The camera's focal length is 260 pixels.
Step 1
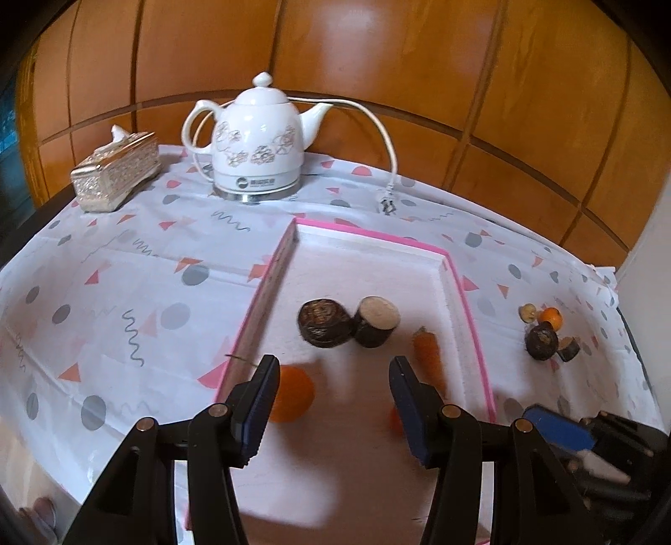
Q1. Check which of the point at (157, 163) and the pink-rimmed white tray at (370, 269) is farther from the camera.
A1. the point at (157, 163)

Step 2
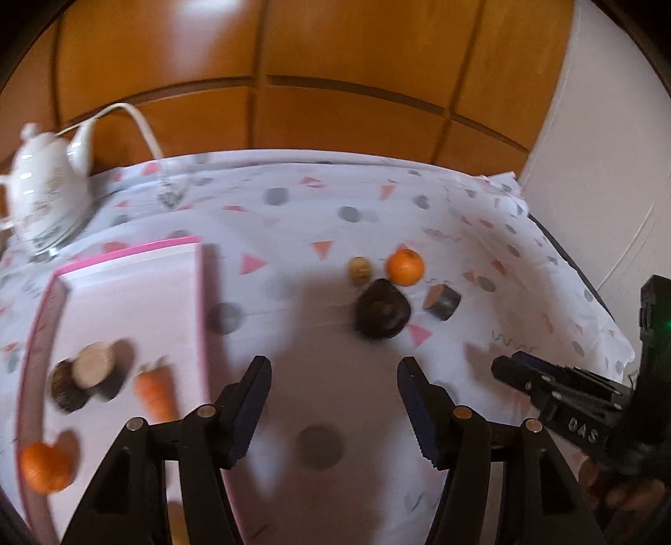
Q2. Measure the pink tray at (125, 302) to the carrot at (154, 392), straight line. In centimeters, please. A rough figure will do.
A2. 11 cm

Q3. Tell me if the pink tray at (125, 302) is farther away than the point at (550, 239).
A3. no

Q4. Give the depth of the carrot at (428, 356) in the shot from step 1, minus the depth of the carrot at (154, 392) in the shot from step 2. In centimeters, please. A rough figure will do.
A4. 7 cm

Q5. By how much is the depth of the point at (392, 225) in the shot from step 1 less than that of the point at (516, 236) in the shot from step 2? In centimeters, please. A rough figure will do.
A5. 8 cm

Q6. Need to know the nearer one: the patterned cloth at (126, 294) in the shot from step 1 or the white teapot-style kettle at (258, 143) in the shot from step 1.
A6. the patterned cloth

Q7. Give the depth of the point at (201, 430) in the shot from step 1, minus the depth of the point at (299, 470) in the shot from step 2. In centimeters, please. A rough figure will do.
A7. -7 cm

